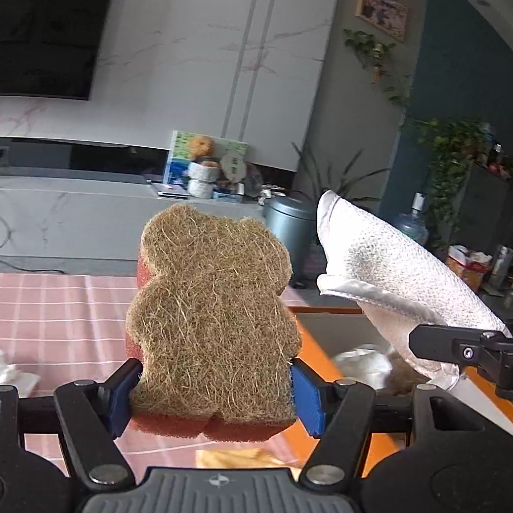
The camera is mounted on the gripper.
Question: How broad is the scrubbing sponge located at (212, 333)?
Answer: About 6.4 centimetres across.

Question: Estimate depth: the scrubbing sponge located at (212, 333).
Answer: 13.3 centimetres, roughly.

